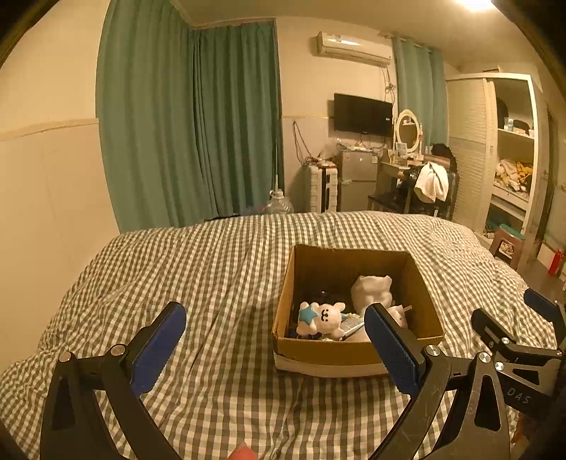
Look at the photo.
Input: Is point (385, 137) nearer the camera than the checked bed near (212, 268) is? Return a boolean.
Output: False
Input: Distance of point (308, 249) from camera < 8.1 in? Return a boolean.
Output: False
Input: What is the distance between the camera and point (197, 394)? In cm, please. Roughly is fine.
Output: 25 cm
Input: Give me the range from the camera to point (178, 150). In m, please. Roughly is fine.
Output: 1.60 m
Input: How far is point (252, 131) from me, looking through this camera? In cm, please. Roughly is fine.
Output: 214 cm
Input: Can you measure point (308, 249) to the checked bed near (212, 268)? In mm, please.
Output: 260 mm
